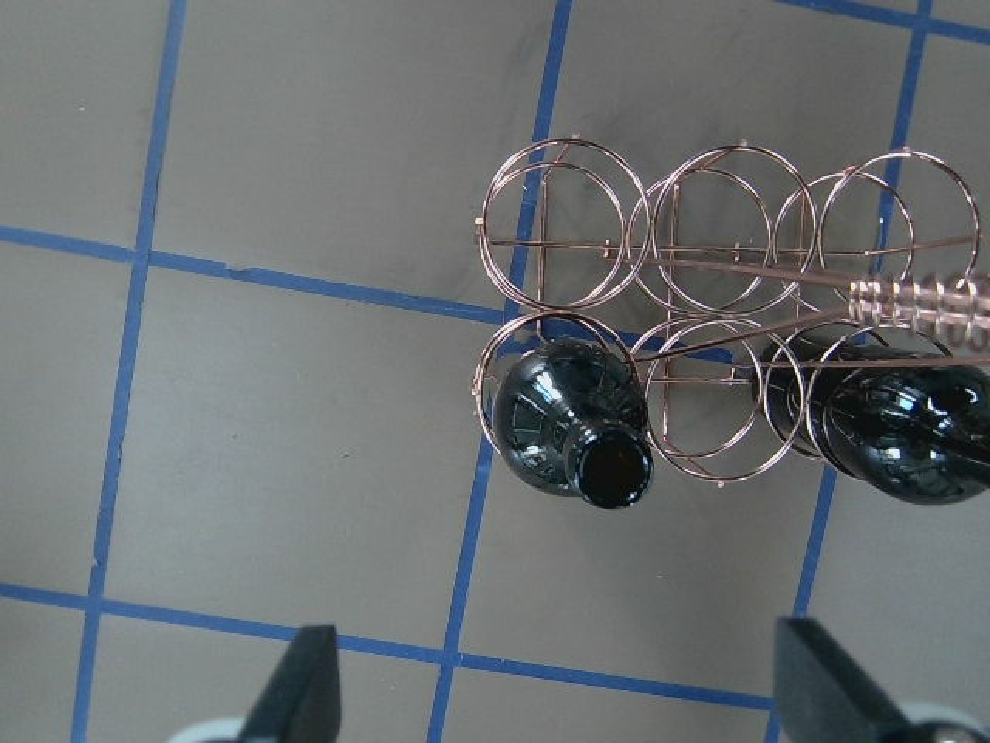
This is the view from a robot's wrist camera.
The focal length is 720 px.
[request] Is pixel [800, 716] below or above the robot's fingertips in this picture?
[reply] Pixel [800, 716] appears below the robot's fingertips in the picture.
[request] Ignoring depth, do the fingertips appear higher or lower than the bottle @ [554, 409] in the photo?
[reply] In the photo, the fingertips appear lower than the bottle @ [554, 409].
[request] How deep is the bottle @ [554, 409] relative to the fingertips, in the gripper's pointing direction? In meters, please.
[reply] Approx. 0.15 m.
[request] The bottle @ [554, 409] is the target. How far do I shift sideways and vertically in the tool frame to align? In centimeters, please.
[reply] Move 1 cm to the right and 3 cm up.
